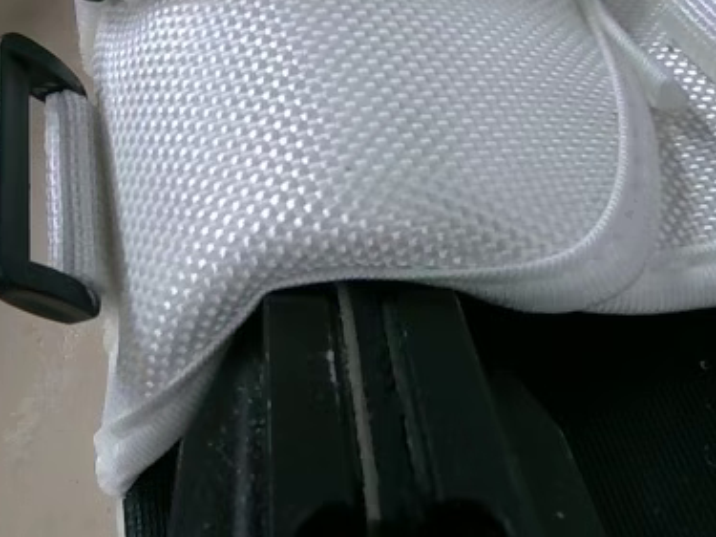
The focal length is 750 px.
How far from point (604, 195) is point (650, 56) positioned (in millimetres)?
32

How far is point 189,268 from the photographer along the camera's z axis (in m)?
0.070

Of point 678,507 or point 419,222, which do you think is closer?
point 419,222

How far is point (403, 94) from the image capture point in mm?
75

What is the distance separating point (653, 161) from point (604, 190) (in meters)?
0.012

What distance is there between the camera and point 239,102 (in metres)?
0.073

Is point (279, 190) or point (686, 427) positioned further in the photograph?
point (686, 427)

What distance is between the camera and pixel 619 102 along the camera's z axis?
0.091 metres

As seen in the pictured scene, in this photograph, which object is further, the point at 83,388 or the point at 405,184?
the point at 83,388

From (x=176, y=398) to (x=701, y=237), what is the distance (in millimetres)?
58

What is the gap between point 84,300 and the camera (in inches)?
3.04

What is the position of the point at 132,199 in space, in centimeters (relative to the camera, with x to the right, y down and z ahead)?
(-2.5, -0.8, 8.1)

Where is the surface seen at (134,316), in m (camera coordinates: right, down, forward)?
(-0.023, 0.005, 0.076)

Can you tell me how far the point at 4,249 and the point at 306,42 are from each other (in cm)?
3.5

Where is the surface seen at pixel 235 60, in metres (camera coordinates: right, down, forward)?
(-0.012, -0.021, 0.073)

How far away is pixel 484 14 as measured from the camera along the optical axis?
87 millimetres

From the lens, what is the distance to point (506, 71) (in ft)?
0.274

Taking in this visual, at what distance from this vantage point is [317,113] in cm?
7.1

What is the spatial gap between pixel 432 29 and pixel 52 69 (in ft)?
0.151

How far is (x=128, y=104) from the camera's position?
0.086 m
